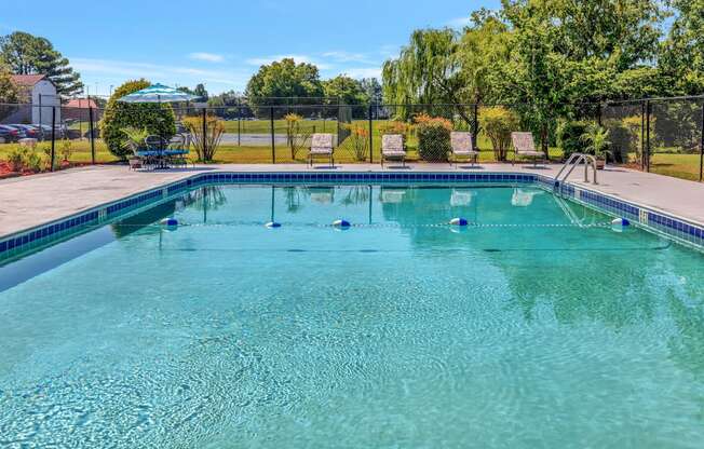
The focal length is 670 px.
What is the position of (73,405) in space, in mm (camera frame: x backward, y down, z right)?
(-3473, 939, -1443)

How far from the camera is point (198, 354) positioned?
167 inches

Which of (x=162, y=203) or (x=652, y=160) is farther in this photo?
(x=652, y=160)

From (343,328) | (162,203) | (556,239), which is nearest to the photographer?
(343,328)

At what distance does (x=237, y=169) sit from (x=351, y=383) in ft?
38.7

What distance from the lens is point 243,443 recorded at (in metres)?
3.08

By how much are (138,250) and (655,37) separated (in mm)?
15587

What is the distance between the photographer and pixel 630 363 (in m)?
4.06

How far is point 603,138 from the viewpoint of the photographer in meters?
15.3

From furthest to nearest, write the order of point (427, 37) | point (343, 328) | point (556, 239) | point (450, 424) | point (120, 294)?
point (427, 37), point (556, 239), point (120, 294), point (343, 328), point (450, 424)

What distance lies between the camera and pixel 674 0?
1900cm

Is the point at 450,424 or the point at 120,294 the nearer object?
the point at 450,424

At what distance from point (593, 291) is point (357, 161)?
12.6 meters

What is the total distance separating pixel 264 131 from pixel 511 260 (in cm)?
4272

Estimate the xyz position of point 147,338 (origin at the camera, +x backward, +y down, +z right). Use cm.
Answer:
(-454, 77, -139)

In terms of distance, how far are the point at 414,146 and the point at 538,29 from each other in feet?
27.8

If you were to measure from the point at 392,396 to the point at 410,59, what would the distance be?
19437 millimetres

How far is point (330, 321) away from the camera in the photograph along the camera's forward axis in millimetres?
4941

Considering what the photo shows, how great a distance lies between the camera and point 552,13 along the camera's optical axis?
707 inches

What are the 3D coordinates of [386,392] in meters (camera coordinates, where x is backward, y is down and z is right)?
(-3.64, 0.91, 0.19)

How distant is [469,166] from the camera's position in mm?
15938

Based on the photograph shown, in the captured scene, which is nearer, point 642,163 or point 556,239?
point 556,239

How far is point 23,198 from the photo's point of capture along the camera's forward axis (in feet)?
31.8
